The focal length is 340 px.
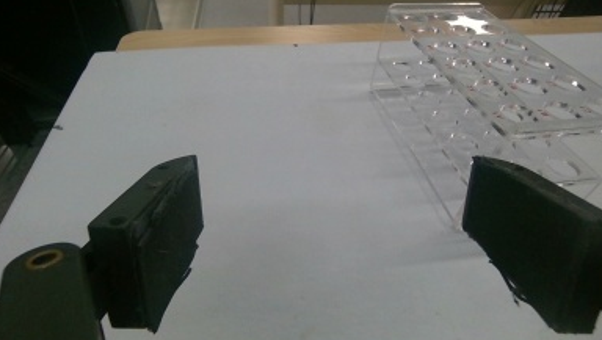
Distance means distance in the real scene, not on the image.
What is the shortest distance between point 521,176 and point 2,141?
1530 millimetres

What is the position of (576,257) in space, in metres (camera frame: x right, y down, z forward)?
(0.055, 0.017, 0.068)

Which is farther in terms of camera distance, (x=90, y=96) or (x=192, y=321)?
(x=90, y=96)

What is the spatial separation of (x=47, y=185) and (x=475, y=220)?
23.2cm

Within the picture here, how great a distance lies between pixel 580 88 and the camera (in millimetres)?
187

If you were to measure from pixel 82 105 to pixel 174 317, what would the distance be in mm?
202

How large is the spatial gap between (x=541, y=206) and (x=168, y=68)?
318 millimetres

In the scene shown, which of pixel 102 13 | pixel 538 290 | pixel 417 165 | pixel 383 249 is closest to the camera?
pixel 538 290

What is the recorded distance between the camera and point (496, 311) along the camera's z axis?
6.47 inches

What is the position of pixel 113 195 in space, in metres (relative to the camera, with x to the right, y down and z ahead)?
(-0.113, 0.015, 0.203)

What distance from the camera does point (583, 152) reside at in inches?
10.09

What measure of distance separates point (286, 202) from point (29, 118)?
4.329 feet

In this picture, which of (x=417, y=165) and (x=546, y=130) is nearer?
(x=546, y=130)

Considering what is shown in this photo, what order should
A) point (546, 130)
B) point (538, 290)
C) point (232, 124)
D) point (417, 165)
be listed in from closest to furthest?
1. point (538, 290)
2. point (546, 130)
3. point (417, 165)
4. point (232, 124)

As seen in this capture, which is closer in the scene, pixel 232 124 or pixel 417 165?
pixel 417 165

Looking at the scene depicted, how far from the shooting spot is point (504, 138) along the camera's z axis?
159 millimetres

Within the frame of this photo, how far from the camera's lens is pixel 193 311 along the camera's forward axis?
156mm

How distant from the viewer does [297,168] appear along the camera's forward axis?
9.00 inches

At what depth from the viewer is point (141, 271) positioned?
0.065 metres

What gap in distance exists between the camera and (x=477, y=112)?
0.169 m

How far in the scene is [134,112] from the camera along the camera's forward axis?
265 millimetres

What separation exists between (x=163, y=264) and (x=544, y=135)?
165mm

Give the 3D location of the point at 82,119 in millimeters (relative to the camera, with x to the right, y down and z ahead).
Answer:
(-166, -38, 254)
